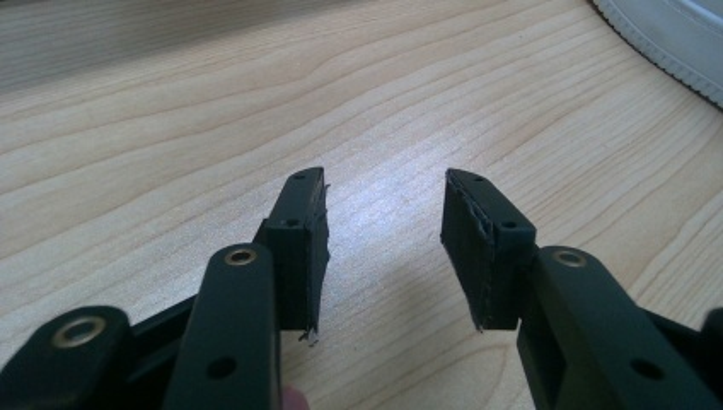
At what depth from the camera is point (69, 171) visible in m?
0.11

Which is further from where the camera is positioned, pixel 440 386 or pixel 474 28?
pixel 474 28

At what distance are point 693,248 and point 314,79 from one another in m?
0.17

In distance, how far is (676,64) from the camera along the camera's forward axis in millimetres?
192

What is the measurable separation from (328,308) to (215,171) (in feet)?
0.19

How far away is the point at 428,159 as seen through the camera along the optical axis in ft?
0.47

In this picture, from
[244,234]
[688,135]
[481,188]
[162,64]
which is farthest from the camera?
[688,135]

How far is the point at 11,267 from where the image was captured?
0.10m

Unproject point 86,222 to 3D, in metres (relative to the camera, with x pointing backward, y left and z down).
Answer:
(-0.107, 0.080, 0.005)

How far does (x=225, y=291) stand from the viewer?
0.207ft

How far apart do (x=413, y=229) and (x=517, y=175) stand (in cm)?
5.4

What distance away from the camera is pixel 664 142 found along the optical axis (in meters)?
0.18

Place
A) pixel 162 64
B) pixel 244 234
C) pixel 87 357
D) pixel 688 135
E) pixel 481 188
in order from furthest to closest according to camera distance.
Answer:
1. pixel 688 135
2. pixel 162 64
3. pixel 244 234
4. pixel 481 188
5. pixel 87 357

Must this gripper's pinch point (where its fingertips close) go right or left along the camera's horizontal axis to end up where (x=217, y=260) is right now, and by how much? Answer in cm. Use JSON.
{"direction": "left", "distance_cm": 3.2}

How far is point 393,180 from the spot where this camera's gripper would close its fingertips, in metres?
0.03

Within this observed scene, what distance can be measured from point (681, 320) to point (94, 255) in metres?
0.20

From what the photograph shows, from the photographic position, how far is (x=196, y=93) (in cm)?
13.5

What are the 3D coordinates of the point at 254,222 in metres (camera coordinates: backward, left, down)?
(-0.118, 0.034, 0.006)

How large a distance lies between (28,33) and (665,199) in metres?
0.26

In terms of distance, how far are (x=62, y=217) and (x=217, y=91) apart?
0.07m

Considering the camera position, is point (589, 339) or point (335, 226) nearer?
point (589, 339)

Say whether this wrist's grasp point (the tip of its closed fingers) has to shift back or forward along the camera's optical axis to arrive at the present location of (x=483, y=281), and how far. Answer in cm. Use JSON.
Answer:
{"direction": "back", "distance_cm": 2.7}

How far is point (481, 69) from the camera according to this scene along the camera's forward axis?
175mm

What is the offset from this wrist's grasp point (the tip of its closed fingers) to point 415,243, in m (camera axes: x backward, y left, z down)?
(-0.018, -0.014, 0.018)

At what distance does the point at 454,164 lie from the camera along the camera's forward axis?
0.14 metres

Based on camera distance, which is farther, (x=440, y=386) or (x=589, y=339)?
(x=440, y=386)

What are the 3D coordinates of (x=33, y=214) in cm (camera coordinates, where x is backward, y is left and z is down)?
(-10.5, 9.4, 0.3)
